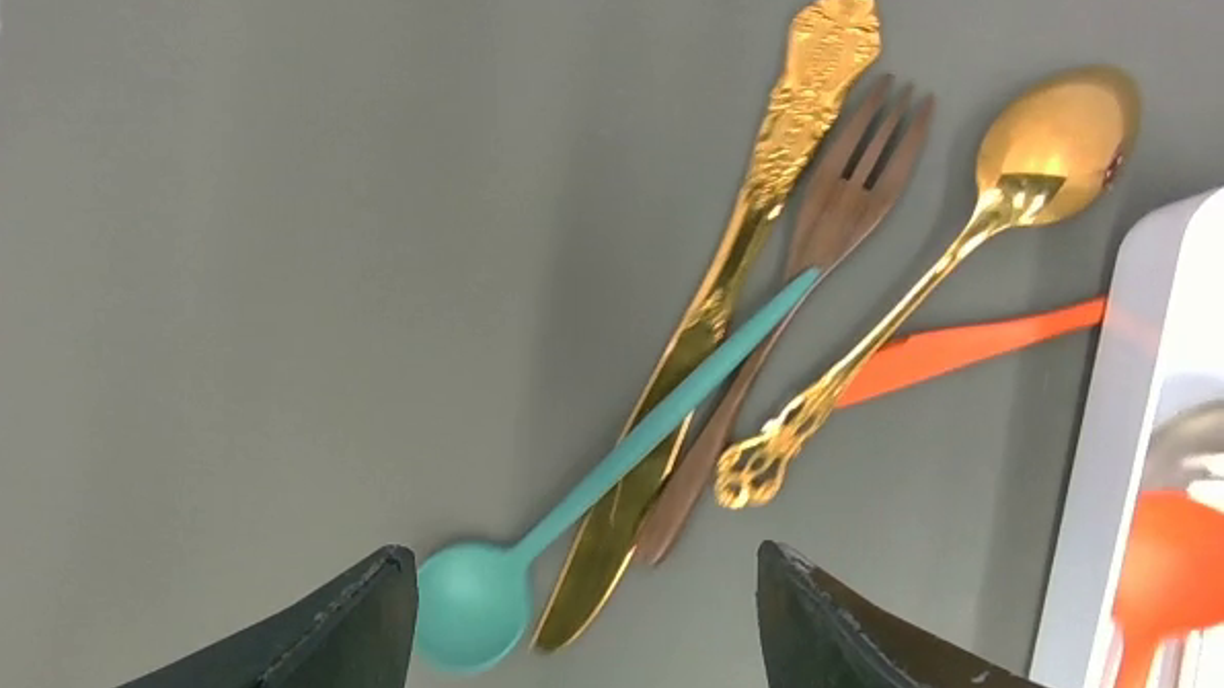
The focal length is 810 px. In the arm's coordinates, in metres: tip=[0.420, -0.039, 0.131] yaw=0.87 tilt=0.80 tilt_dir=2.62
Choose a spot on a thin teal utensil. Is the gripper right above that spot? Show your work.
Thin teal utensil: at (473, 617)
Where the gripper would land: (650, 490)
Gap right in the picture: about -0.061 m
Gap up in the picture: about -0.045 m
Picture right, in the arm's axes = (cos(yaw), sin(yaw)) = (cos(0.87), sin(0.87)) = (0.645, 0.764)
Picture up, in the arm's axes = (-sin(yaw), cos(yaw)) = (-0.764, 0.645)
Move = gap right * picture right + gap up * picture up = -0.061 * (0.645, 0.764) + (-0.045) * (-0.764, 0.645) = (-0.005, -0.076) m
Goal = tip + move = (0.420, -0.039) + (-0.005, -0.076) = (0.415, -0.115) m
Distance to move = sqrt((-0.005)^2 + (-0.076)^2) = 0.076 m
Lined up (within 0.02 m)? 0.076 >= 0.02, so no
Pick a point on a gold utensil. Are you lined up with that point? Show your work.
Gold utensil: at (1052, 150)
Where the gripper would land: (650, 490)
Gap right in the picture: about 0.113 m
Gap up in the picture: about 0.098 m
Picture right, in the arm's axes = (cos(yaw), sin(yaw)) = (cos(0.87), sin(0.87)) = (0.645, 0.764)
Picture up, in the arm's axes = (-sin(yaw), cos(yaw)) = (-0.764, 0.645)
Move = gap right * picture right + gap up * picture up = 0.113 * (0.645, 0.764) + 0.098 * (-0.764, 0.645) = (-0.002, 0.150) m
Goal = tip + move = (0.420, -0.039) + (-0.002, 0.150) = (0.418, 0.111) m
Distance to move = sqrt((-0.002)^2 + 0.150^2) = 0.150 m
Lined up (within 0.02 m)? 0.150 >= 0.02, so no
